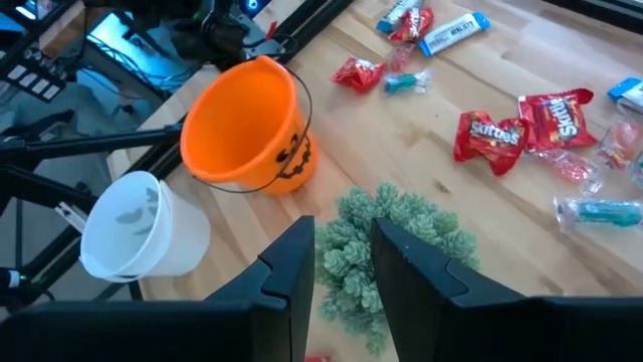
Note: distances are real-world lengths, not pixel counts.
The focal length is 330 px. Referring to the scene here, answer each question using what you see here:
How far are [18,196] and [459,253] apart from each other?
24.28 inches

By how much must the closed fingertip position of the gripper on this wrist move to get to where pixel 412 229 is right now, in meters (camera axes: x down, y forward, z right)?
(0.021, 0.149, 0.063)

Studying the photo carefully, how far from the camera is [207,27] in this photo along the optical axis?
0.48 metres

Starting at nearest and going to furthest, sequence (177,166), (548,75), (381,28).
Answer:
(548,75) → (381,28) → (177,166)

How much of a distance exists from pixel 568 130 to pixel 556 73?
9.1cm

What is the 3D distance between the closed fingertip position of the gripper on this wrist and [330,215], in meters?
0.33

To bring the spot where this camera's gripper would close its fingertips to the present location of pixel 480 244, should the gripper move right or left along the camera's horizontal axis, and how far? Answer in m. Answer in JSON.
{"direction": "right", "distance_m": 0.162}

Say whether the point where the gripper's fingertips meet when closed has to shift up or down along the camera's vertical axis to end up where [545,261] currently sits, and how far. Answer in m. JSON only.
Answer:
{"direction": "down", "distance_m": 0.062}

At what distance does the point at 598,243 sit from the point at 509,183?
94 mm

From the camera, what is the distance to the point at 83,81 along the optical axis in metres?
1.53

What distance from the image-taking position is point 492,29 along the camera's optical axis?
44.7 cm

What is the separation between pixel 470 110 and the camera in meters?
0.41

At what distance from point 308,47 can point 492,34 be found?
300 mm

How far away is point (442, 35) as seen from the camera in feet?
1.52

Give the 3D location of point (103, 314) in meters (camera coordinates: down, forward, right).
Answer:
(0.014, 0.034, -0.023)

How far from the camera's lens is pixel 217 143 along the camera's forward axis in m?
0.46

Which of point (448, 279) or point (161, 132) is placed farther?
point (161, 132)

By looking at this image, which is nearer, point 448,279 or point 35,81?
point 448,279

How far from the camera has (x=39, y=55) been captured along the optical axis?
137.9cm

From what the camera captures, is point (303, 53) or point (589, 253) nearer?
point (589, 253)

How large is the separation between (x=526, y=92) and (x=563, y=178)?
0.384 feet

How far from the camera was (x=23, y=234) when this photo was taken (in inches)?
93.73

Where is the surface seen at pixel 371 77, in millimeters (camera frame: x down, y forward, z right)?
(-150, 483, 76)

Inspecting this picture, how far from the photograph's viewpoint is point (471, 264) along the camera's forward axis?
265mm

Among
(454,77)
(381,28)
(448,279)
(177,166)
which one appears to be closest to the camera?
(448,279)

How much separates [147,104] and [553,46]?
1.79 m

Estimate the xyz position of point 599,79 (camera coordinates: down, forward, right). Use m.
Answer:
(-0.112, 0.364, 0.314)
